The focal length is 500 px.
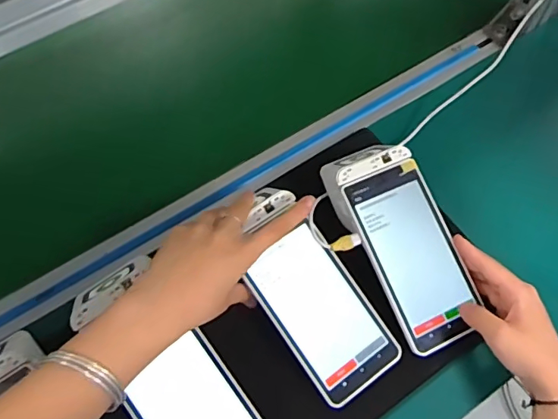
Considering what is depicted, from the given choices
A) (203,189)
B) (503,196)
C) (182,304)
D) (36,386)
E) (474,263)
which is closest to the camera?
(36,386)

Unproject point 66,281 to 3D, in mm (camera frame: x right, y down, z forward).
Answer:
(-212, 72, 513)

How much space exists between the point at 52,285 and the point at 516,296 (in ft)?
1.44

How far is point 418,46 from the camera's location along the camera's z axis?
80.7cm

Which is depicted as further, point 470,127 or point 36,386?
point 470,127

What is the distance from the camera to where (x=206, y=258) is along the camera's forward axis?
38.8 centimetres

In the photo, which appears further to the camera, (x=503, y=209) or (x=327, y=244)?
(x=503, y=209)

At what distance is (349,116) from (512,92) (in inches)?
9.41

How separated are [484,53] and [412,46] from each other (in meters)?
0.21

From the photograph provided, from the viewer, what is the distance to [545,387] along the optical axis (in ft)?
1.25

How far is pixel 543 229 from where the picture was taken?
0.57m

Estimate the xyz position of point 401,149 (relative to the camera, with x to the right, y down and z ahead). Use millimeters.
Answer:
(119, -59, 478)

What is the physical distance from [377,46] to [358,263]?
48.1 centimetres

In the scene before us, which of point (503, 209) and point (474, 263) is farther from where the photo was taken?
point (503, 209)

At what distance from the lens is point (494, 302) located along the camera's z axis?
45.8 cm

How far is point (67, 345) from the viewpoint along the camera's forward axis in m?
0.36

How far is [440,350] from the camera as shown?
0.44m

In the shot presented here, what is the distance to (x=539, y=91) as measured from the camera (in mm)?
636

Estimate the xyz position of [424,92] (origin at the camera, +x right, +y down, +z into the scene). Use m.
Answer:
(0.176, -0.142, 0.594)

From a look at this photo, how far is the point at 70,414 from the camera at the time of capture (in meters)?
0.34

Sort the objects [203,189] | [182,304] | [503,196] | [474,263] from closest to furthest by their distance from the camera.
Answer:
[182,304] → [474,263] → [203,189] → [503,196]

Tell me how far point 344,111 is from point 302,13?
0.852 ft

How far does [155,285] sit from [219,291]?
2.04 inches
